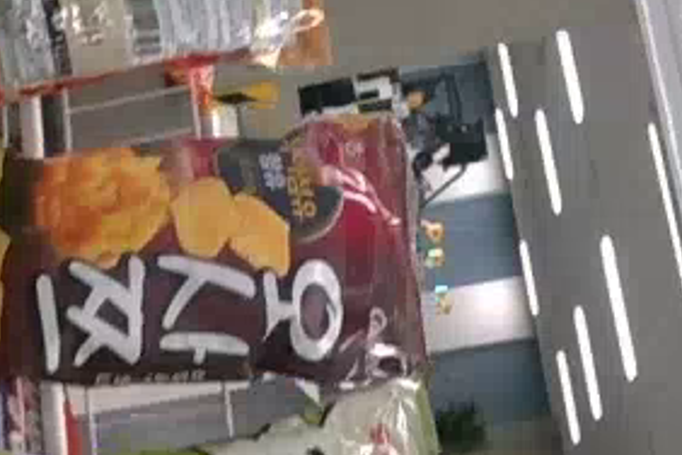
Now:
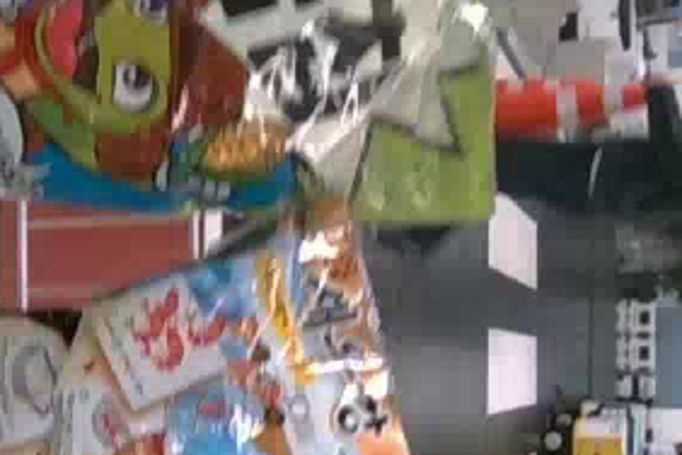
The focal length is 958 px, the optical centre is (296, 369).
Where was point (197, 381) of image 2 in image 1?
out of view
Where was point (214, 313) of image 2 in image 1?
out of view
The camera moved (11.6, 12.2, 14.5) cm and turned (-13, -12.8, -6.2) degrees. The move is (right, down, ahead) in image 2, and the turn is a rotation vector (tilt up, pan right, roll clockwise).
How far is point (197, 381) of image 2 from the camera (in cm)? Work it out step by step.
Same point in image 1: out of view, so can't triangulate
Estimated depth ≈ 27.4 cm
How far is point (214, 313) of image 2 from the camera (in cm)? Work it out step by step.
Same point in image 1: out of view, so can't triangulate
Estimated depth ≈ 27.8 cm
